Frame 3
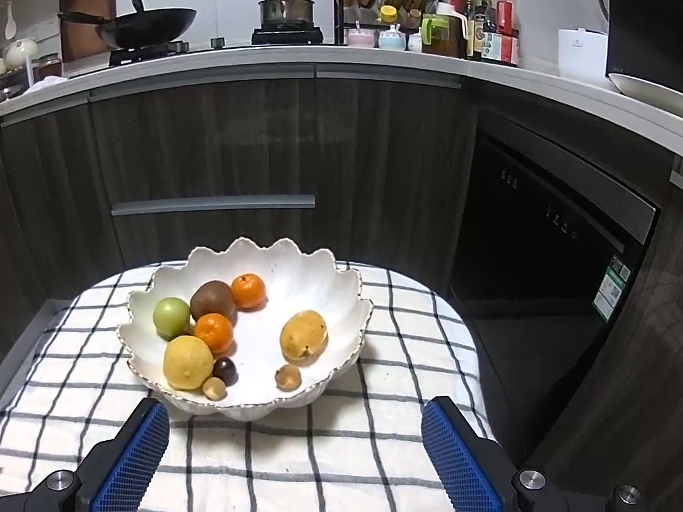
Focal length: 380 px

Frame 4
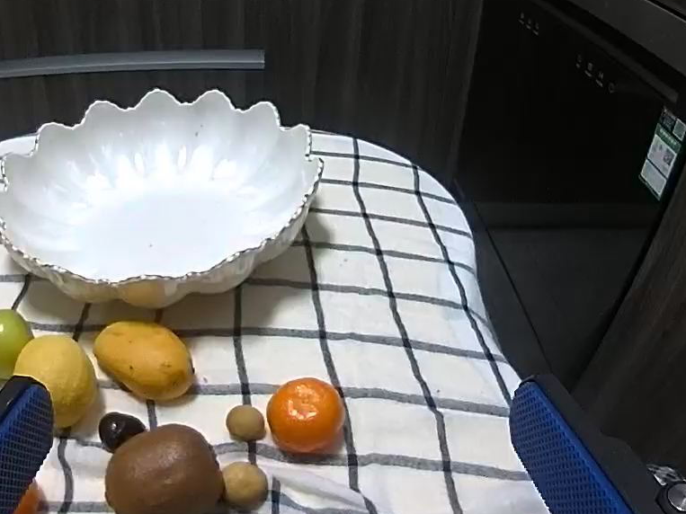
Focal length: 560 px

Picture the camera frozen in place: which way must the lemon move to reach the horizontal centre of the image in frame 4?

Right.

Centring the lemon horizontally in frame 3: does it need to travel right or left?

Right.

